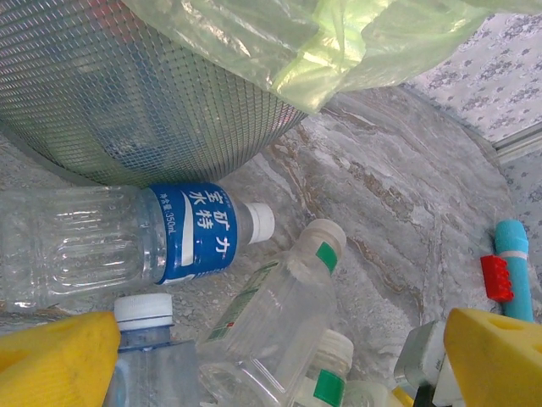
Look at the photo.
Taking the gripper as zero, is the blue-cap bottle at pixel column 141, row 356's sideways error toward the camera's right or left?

Left.

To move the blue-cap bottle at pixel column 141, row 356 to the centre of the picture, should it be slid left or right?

Right.

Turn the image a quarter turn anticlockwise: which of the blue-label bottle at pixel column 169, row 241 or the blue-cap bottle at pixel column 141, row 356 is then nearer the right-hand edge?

The blue-cap bottle.

